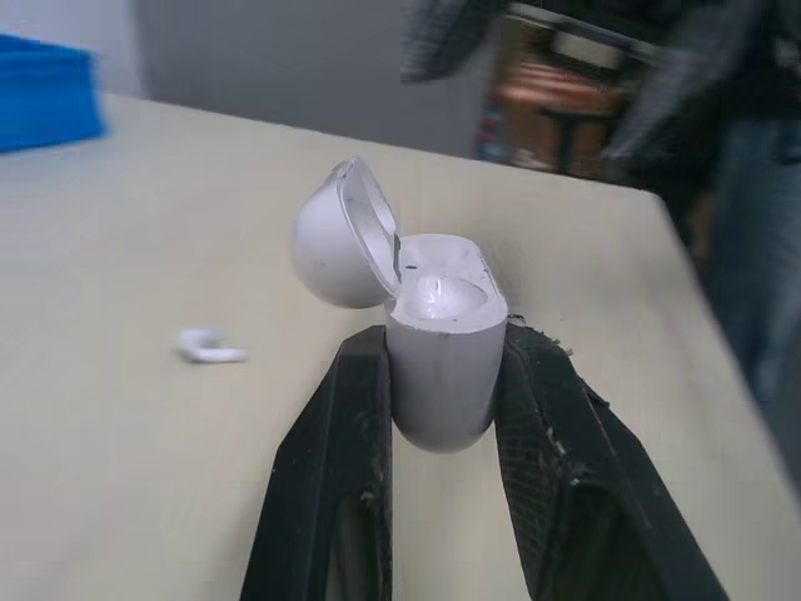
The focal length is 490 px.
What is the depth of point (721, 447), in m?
0.218
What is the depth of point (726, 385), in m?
0.258
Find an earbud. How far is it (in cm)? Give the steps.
Pixel: (209, 351)
Opposite edges: (178, 343), (241, 348)
Size in the image = sqrt((241 - 178)^2 + (348 - 343)^2) = 63 px
Physical size: about 2.9 cm
Distance from the camera = focal length * physical size / size in the image = 490 * 2.9 / 63 = 22.6 cm
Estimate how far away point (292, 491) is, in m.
0.060
